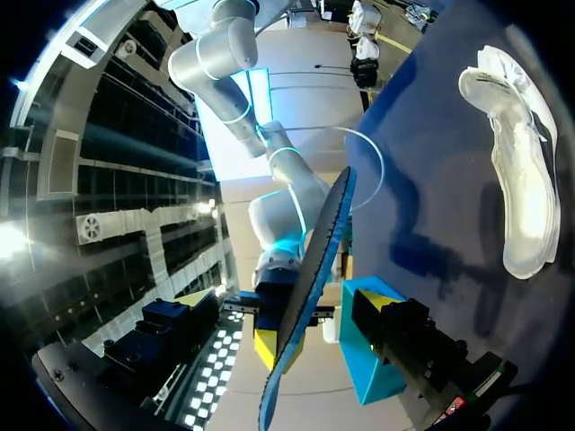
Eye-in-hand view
Now find how far the spot at pixel (300, 206) is from the spot at pixel (196, 204). (in m) Approx. 5.98 m.
Compared with the spot at pixel (322, 92), is the spot at pixel (196, 204) farther from the camera? (Y/N) Y.
I'd like to know which is nearer the camera: the spot at pixel (300, 206) or the spot at pixel (369, 83). The spot at pixel (300, 206).
Estimate depth: the spot at pixel (330, 152). (in m) Approx. 2.04 m.
The spot at pixel (208, 214) is less than 20 m from camera, true? (Y/N) Y.
